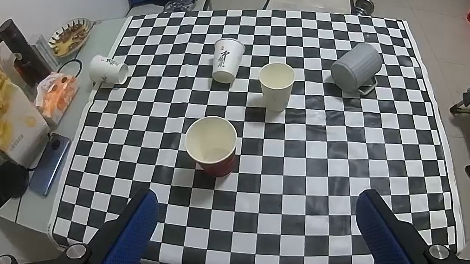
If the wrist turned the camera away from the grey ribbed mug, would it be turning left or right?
left
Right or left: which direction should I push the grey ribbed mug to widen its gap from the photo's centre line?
right
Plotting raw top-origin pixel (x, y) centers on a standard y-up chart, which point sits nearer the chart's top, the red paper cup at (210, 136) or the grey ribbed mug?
the red paper cup
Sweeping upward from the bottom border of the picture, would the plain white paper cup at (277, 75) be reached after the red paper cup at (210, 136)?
yes
